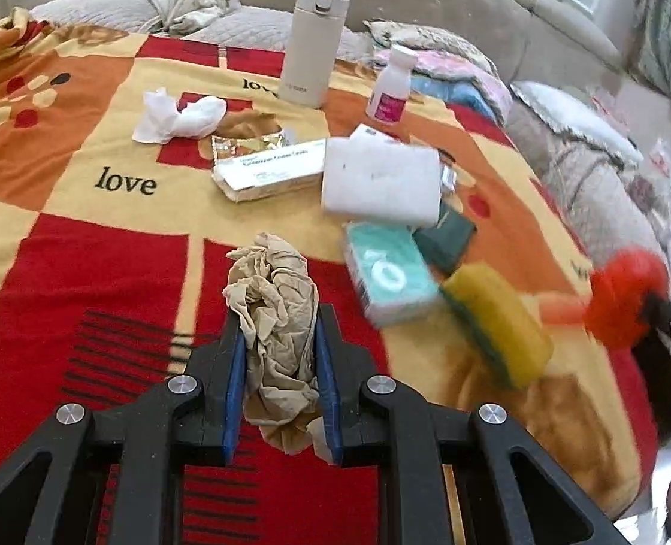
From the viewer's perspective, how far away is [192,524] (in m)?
0.137

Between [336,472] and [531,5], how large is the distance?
82.10 inches

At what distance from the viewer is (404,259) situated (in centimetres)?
26.4

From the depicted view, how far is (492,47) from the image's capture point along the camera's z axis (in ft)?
4.600

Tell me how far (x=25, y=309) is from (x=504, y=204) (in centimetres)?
47.7

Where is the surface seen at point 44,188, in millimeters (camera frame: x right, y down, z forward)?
(-233, -62, 225)

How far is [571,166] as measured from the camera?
112.5 cm

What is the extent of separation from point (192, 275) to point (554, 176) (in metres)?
1.349

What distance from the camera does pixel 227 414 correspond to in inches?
2.94

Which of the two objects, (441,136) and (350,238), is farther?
(441,136)

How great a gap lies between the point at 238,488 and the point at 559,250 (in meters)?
0.420

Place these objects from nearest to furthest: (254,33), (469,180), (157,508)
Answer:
1. (157,508)
2. (469,180)
3. (254,33)

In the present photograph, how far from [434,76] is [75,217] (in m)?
1.072

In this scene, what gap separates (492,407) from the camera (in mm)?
77

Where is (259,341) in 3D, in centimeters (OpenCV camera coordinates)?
(-2.2, 2.1, 10.6)

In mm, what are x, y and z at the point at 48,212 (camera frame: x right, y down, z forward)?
(-215, -40, 214)

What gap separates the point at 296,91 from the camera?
16.41 inches

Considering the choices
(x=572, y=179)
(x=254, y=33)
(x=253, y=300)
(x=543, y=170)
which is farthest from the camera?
(x=543, y=170)

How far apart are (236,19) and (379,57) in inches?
20.18

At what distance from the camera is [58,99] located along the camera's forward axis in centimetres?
29.2

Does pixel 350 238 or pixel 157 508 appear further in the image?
pixel 350 238

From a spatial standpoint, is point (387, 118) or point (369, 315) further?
point (387, 118)

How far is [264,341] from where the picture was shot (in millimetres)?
105
